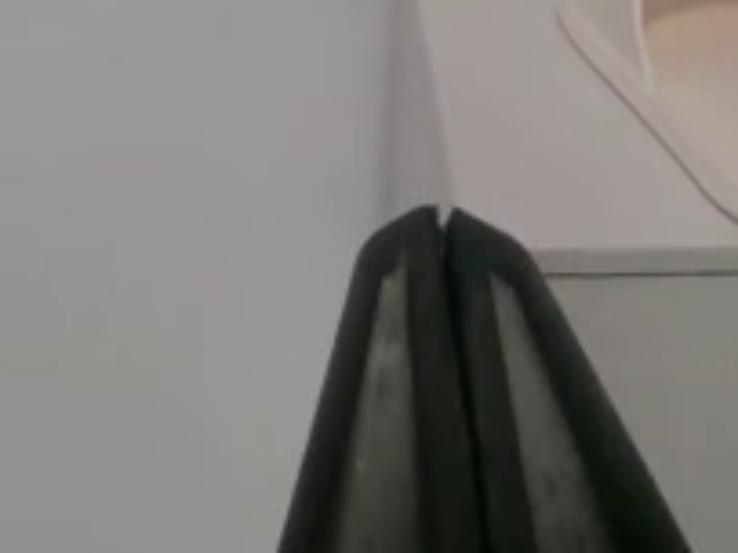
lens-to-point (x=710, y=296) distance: 32.5 cm
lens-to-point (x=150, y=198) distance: 58.9 cm
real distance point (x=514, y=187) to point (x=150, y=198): 29.6 cm
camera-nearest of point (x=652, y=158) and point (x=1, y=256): point (x=652, y=158)
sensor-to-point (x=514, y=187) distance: 33.4 cm
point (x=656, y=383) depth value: 34.2 cm
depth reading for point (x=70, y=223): 59.4 cm
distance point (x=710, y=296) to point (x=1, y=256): 39.4 cm
